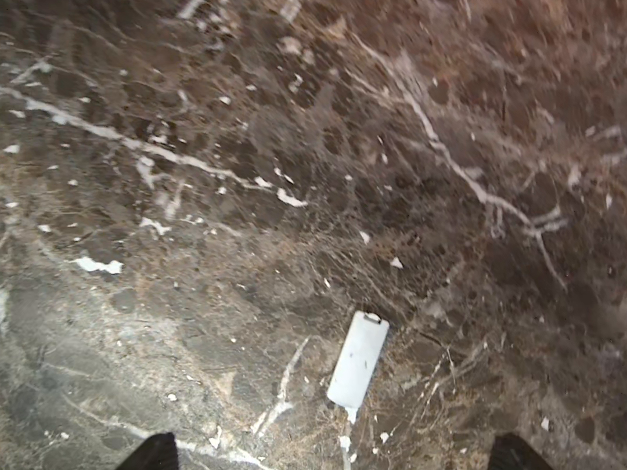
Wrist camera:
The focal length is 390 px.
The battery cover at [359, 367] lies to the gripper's right.
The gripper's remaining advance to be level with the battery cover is 135 mm.
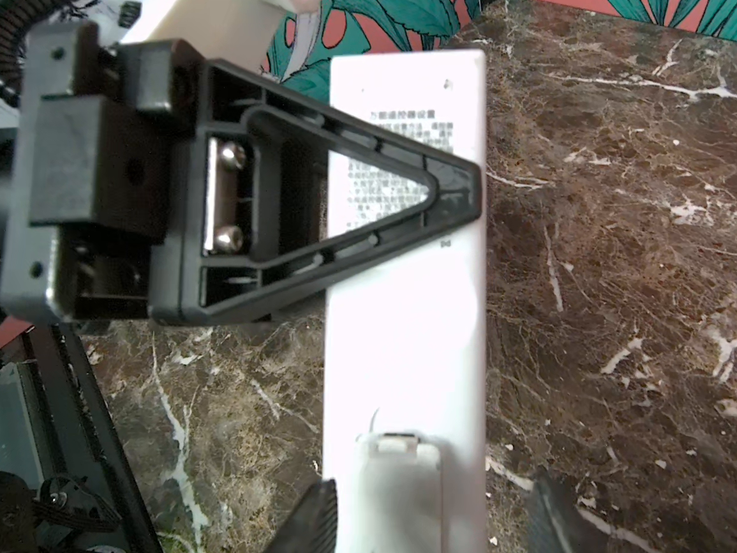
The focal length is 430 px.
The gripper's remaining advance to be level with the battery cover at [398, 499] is 16 mm.
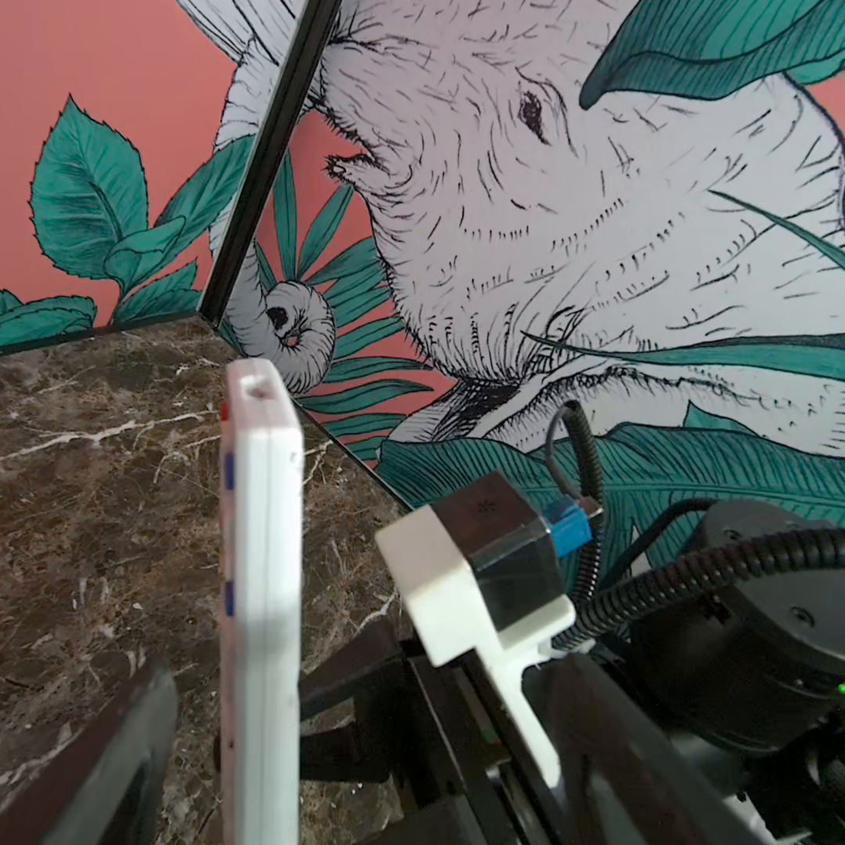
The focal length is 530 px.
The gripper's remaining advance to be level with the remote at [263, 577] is 27 mm.
